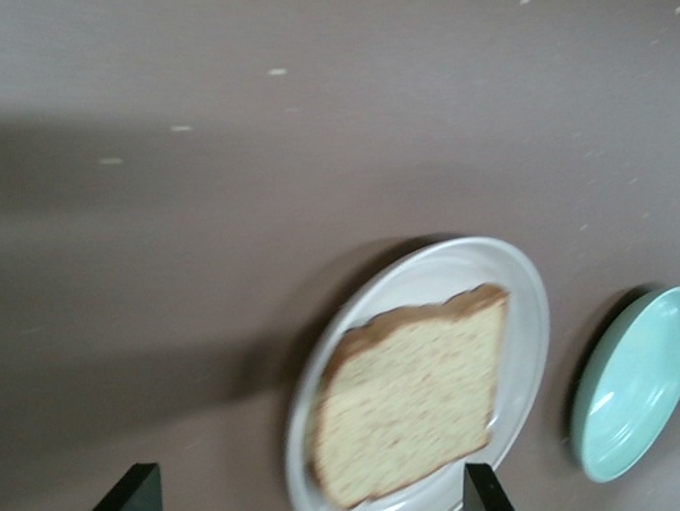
[INFO] farther from viewpoint the plate at (519, 354) vs point (551, 493): Point (551, 493)
[INFO] farther from viewpoint point (46, 73) vs the slice at (415, 395): The slice at (415, 395)
[INFO] farther from viewpoint point (582, 130) vs point (408, 41): Point (582, 130)
[INFO] farther from viewpoint point (277, 316) vs point (646, 210): Point (646, 210)
[INFO] depth reading for point (221, 510): 0.262 m
